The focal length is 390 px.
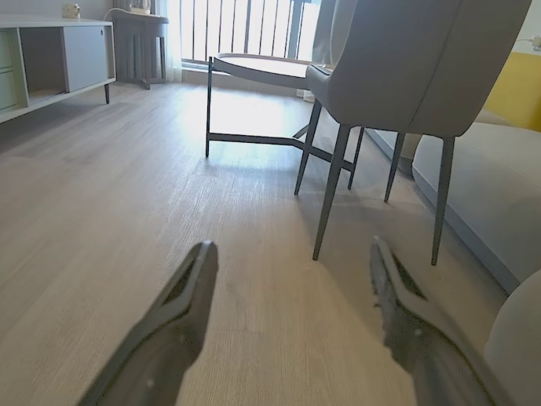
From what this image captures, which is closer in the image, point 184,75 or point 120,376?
point 120,376

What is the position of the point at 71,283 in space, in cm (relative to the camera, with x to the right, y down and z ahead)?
(-47.6, 19.4, 96.0)

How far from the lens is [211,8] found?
3478mm

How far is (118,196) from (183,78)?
8.026ft

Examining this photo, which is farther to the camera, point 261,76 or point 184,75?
point 184,75

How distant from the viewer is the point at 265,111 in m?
2.718

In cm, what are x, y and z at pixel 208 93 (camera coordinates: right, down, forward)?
(-28.9, -51.5, 182.2)

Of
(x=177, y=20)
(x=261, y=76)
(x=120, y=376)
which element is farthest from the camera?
(x=177, y=20)

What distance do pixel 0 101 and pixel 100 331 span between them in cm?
118.5

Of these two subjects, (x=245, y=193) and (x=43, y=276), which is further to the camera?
(x=245, y=193)

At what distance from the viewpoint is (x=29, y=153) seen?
168.9 cm

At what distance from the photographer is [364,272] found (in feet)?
3.596

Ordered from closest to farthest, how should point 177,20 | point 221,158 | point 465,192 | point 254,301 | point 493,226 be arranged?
point 254,301 < point 493,226 < point 465,192 < point 221,158 < point 177,20

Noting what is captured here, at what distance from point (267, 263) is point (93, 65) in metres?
1.746

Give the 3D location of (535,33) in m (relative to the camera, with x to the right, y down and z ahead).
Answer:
(1.746, -1.128, 2.361)

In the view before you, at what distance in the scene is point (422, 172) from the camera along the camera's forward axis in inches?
63.05

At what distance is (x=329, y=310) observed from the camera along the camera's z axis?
0.935 meters

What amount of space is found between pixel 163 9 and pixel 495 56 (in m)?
3.093

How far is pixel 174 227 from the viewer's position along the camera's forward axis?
4.062 feet

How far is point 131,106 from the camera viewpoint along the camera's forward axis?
2.566 meters

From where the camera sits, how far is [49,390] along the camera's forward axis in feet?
2.282

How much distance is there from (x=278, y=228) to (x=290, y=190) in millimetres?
325

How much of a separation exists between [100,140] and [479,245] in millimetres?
1706
